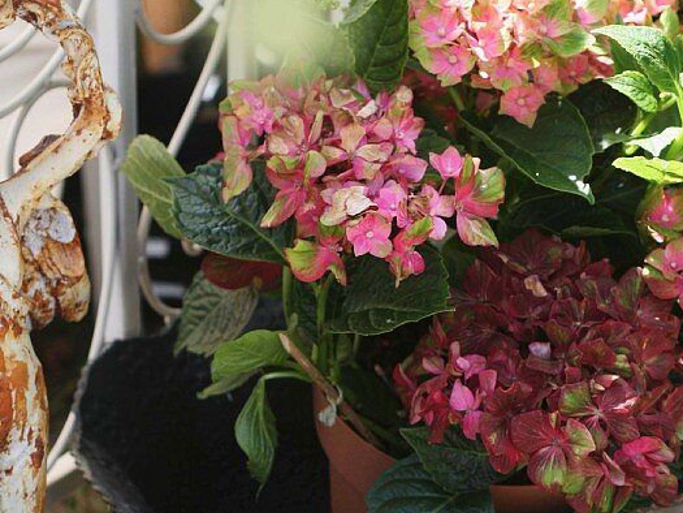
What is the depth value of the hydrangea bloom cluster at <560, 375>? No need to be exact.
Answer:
About 1.5 m from the camera.
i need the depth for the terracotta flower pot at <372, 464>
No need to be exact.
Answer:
That's 1.6 m.
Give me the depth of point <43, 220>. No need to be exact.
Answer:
Point <43, 220> sits about 1.5 m away.
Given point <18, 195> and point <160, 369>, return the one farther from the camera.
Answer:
Point <160, 369> is the farther one.
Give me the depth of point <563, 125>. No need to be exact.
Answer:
1.5 m from the camera.
